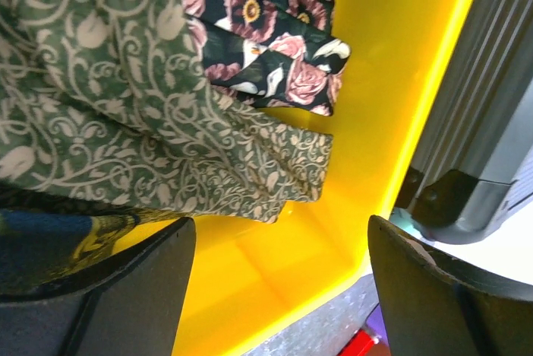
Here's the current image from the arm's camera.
you're the gripper. is the yellow bin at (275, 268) less than 30 millimetres from your fingertips? True or false? False
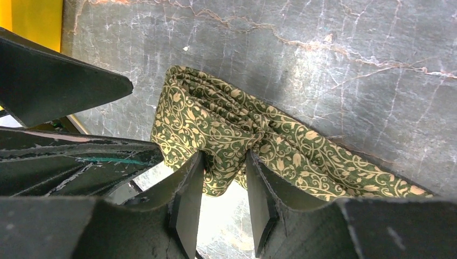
you're the gripper. is the yellow bin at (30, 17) less than 500 millimetres from your fingertips? True or false? True
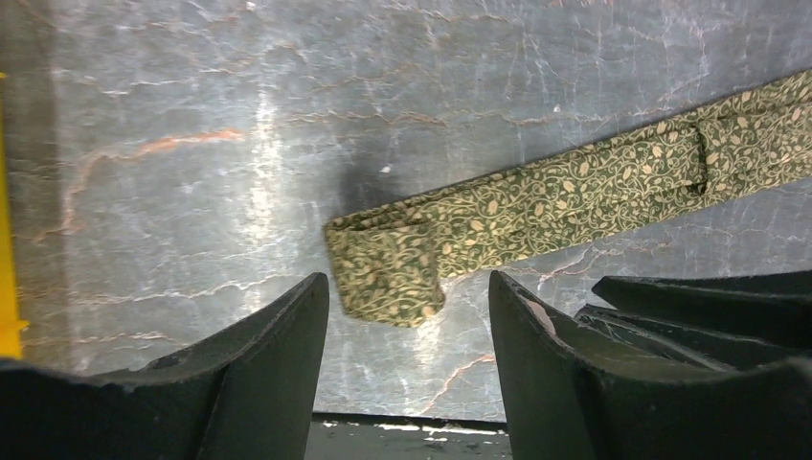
you're the gripper. is the yellow bin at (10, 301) less than 500 millimetres from your fingertips? True or false? True
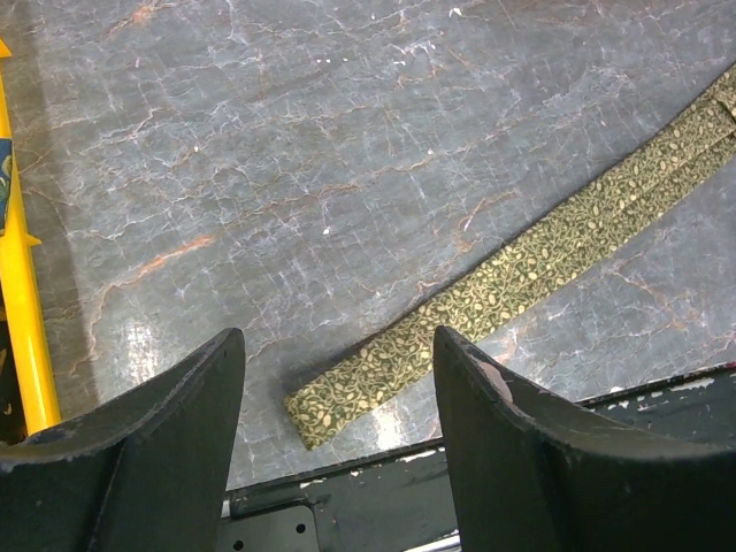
you're the gripper. is the strip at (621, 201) less than 200 millimetres from your fingertips? True or false? False
